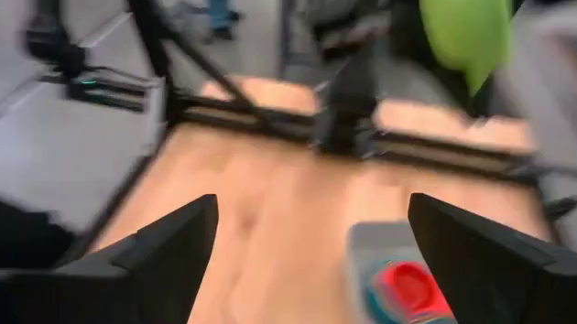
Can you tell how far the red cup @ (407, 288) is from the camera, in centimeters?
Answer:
38.6 centimeters
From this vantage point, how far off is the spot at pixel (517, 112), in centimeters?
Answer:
197.3 centimeters
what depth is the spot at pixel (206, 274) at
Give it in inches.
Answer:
17.4 inches
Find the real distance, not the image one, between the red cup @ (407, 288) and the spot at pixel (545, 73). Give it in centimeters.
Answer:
273.7 centimeters
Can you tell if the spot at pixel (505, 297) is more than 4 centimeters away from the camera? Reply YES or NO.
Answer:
YES
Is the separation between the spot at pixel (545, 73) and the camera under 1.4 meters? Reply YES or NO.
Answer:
NO
